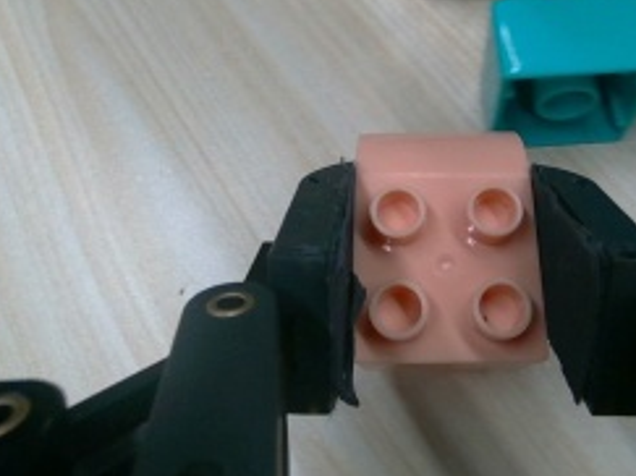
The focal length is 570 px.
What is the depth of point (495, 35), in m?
0.113
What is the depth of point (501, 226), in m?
0.084
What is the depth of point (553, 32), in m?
0.112
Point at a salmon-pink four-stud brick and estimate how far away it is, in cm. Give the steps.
Position in the image: (443, 213)
Endpoints: (447, 138), (452, 362)
Span in the image = sqrt((452 - 447)**2 + (362 - 138)**2) = 224 px
True span ~ 3.5 cm
Distance = focal length * true span / span in the image = 570 * 3.5 / 224 = 8.9 cm
